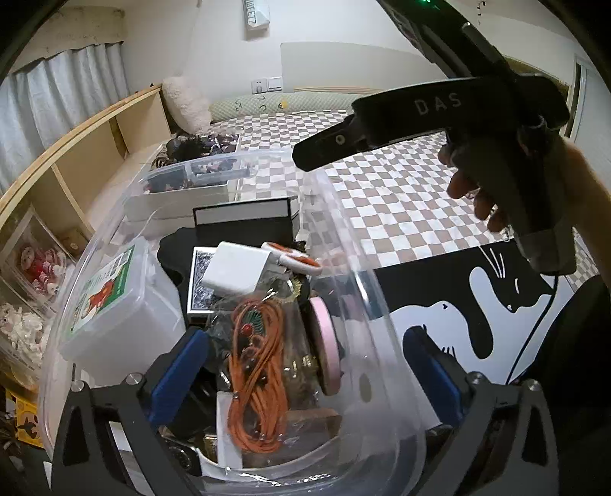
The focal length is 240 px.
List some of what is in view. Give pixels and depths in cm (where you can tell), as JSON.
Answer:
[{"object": "lidded plastic tub", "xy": [122, 301], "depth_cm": 10.0}, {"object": "orange cord", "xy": [259, 377]}, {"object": "clear glossy plastic container", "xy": [340, 214]}, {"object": "white charger", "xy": [237, 273], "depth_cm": 17.6}]

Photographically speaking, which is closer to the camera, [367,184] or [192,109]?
[367,184]

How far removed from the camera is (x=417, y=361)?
91 millimetres

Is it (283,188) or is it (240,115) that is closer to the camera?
(283,188)

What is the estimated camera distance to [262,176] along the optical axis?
1.002ft

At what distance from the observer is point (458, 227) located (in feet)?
1.52

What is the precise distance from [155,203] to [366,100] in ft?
1.53

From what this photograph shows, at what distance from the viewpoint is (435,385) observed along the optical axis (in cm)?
7.3

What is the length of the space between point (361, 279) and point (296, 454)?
0.466 feet

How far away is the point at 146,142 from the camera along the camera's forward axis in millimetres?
789

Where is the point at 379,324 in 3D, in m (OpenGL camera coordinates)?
(0.044, -0.036, -0.126)

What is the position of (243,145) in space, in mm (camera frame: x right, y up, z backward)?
(-221, 423, -765)

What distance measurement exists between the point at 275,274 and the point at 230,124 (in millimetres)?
1040

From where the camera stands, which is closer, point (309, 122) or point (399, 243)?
point (399, 243)

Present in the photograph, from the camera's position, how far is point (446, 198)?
54.0cm

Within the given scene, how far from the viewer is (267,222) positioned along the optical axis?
236 millimetres

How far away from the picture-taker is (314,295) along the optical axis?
20.8 cm

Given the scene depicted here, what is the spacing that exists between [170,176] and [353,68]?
126.2cm
